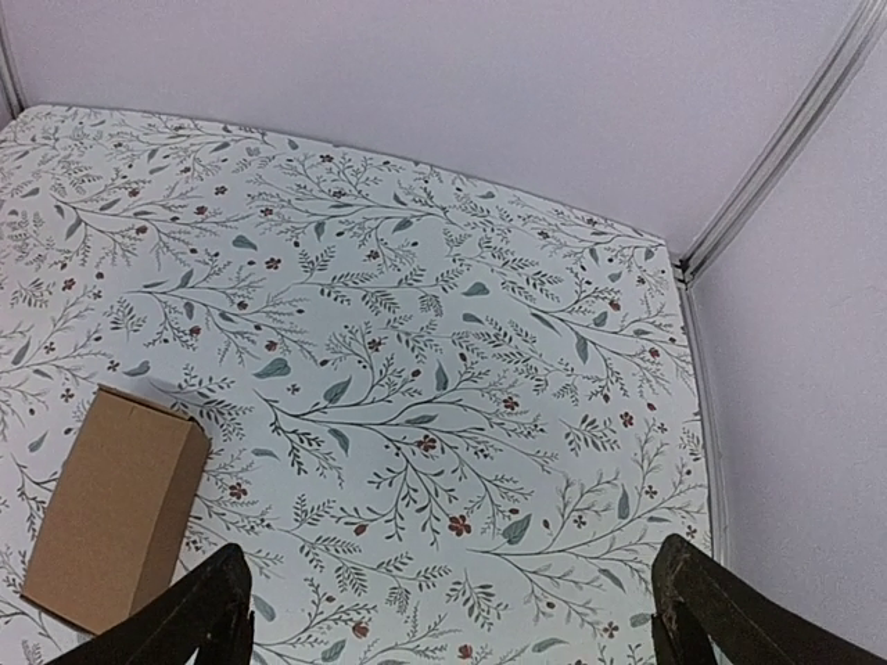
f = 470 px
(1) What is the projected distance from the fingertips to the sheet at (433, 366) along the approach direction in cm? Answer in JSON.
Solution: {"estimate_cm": 32.4}
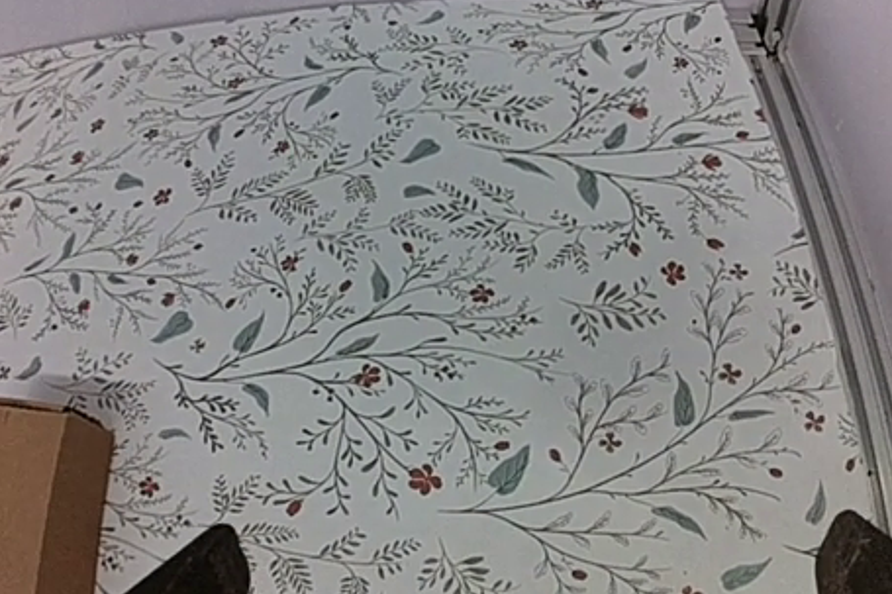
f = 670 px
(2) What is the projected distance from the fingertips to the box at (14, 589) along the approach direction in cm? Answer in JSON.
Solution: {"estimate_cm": 9.0}
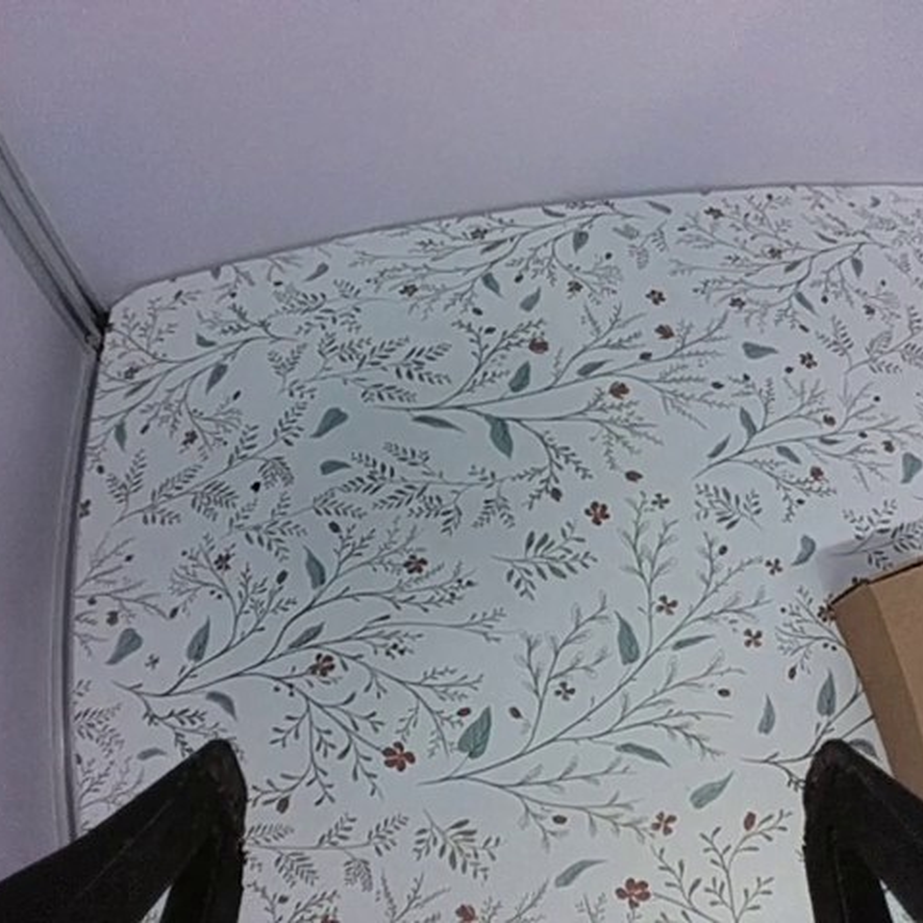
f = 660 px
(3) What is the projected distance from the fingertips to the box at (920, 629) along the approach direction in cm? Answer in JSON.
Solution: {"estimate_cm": 20.8}
